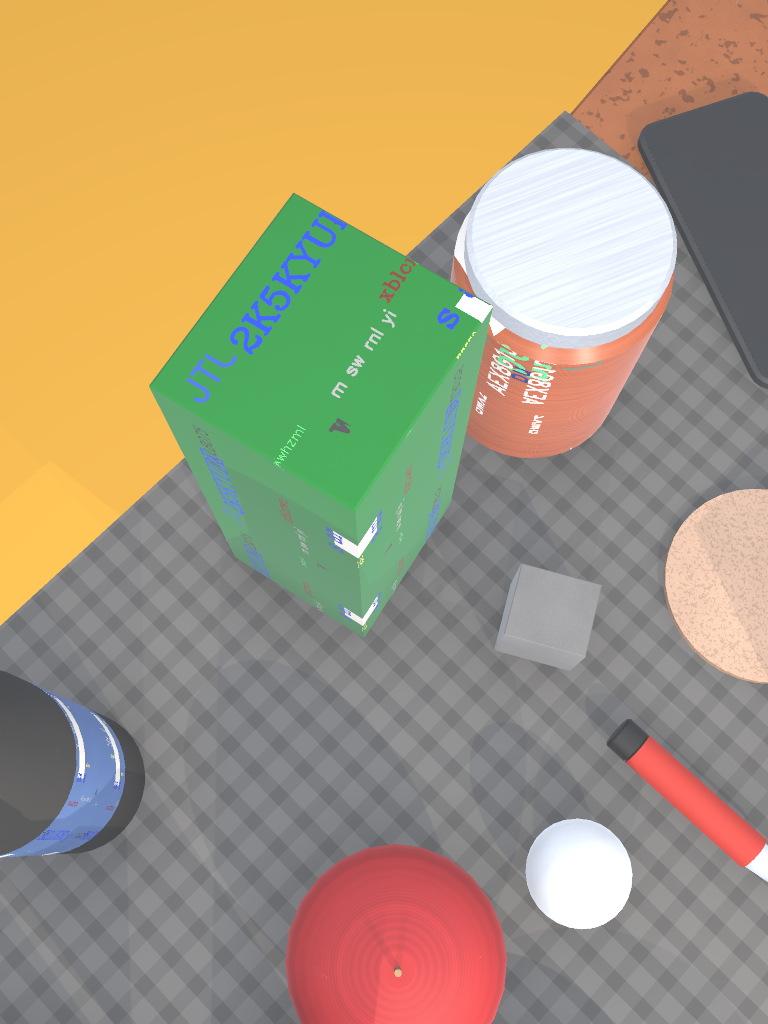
### In this picture, how far from the camera is the block at (548, 617)?
466 millimetres.

### quick check: point (86, 57) or the box at (327, 408) closer to cam?
The box at (327, 408).

### I'd like the distance from the camera to the marker at (690, 797).
470 millimetres.

### Camera distance of point (557, 981)?
464 millimetres.

